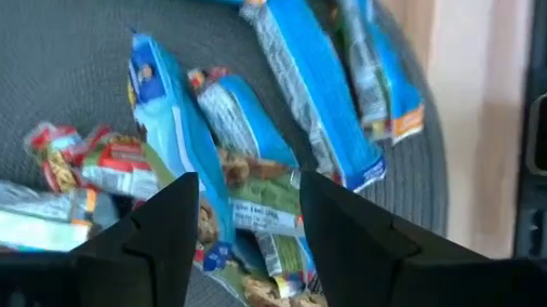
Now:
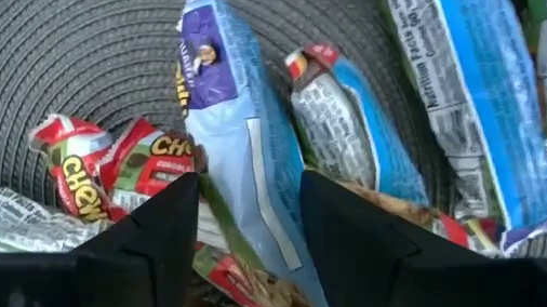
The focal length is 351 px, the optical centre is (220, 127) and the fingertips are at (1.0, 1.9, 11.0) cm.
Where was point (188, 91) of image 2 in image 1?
[135, 96]
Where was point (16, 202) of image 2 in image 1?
[14, 187]
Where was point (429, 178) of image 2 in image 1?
[295, 148]
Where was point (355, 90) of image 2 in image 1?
[234, 91]
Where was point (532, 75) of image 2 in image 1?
[345, 78]
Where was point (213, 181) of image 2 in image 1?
[150, 145]
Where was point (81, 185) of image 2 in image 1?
[61, 169]
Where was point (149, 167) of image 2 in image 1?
[108, 149]
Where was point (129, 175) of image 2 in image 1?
[93, 156]
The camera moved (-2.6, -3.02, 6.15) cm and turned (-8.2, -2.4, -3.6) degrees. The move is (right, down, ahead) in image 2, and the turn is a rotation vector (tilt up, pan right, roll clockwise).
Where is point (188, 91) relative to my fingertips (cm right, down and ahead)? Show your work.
In image 1: (135, 96)
Lens distortion: small
Without the rotation = (135, 96) rotated by (8.2, 2.4, 3.6) degrees = (152, 40)
Shift in y = 40 - 91 = -51 px
Pixels from centre = 40 - 127 = -87 px
Depth = (focal length · move down - pixels from centre · move ahead) / shift = (351 · (-3.02) - (-87) · 6.15) / (-51) = (-1060.02 - (-535.05)) / (-51) = -524.97 / (-51) = 10.3 cm
Right of the camera = (x - centre x) · depth / focal length = (188 - 220) · 10.3 / 351 = -0.9 cm
Down from the camera = (y - centre y) · depth / focal length = (91 - 127) · 10.3 / 351 = -1.1 cm
From the fingertips = (right, down, depth) - fingertips = (-0.9, -1.1, 10.3) - (1.0, 1.9, 11.0) = (-1.9, -3.0, -0.7) cm
Would closing now pinch that exact spot? no
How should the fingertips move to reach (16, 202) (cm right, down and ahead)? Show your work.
In image 1: (14, 187)
Lens distortion: small
Without the rotation = (14, 187) rotated by (8.2, 2.4, 3.6) degrees = (34, 123)
Shift in y = 123 - 202 = -79 px
Pixels from centre = 123 - 127 = -4 px
Depth = (focal length · move down - pixels from centre · move ahead) / shift = (351 · (-3.02) - (-4) · 6.15) / (-79) = (-1060.02 - (-24.6)) / (-79) = -1035.42 / (-79) = 13.1 cm
Right of the camera = (x - centre x) · depth / focal length = (16 - 220) · 13.1 / 351 = -7.6 cm
Down from the camera = (y - centre y) · depth / focal length = (202 - 127) · 13.1 / 351 = 2.8 cm
From the fingertips = (right, down, depth) - fingertips = (-7.6, 2.8, 13.1) - (1.0, 1.9, 11.0) = (-8.6, 0.9, 2.1) cm
Would closing now pinch that exact spot? no
